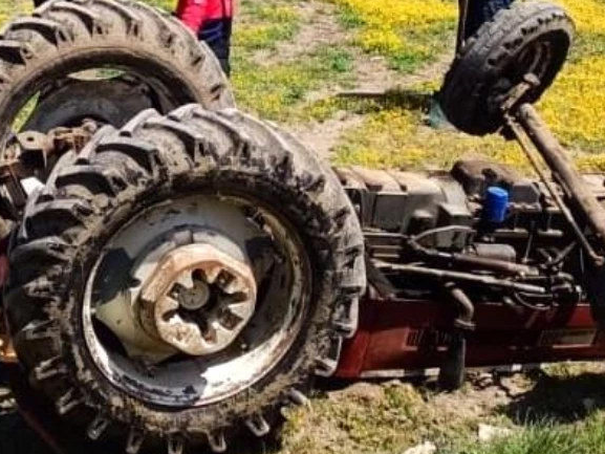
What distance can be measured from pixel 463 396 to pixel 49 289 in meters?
2.76

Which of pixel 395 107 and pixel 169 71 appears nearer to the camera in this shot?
pixel 169 71

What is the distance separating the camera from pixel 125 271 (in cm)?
650

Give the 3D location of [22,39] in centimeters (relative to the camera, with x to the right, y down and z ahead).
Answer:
(-174, -117, 826)

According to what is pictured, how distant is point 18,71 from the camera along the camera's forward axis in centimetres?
821

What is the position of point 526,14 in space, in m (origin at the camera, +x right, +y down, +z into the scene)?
(1.34, -1.28, 8.19)

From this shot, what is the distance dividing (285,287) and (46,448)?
1.51 meters

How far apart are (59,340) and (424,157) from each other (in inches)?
248

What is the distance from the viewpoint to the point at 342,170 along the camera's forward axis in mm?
8039

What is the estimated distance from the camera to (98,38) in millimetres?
8277

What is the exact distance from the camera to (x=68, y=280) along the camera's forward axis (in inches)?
243

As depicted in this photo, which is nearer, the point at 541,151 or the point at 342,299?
the point at 342,299

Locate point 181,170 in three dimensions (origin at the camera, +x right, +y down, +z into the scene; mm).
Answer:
(-561, -263, 6232)

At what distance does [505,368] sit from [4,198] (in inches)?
121

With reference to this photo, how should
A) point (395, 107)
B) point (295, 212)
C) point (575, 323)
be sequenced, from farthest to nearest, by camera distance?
1. point (395, 107)
2. point (575, 323)
3. point (295, 212)

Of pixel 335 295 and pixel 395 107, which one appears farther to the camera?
pixel 395 107

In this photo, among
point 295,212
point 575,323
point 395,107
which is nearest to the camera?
point 295,212

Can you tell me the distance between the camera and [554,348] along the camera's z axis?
313 inches

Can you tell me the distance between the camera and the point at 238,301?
21.5 ft

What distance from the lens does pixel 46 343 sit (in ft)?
20.4

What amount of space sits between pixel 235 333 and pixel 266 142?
955mm

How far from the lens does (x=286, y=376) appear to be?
6.78 meters

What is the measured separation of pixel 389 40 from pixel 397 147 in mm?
3972
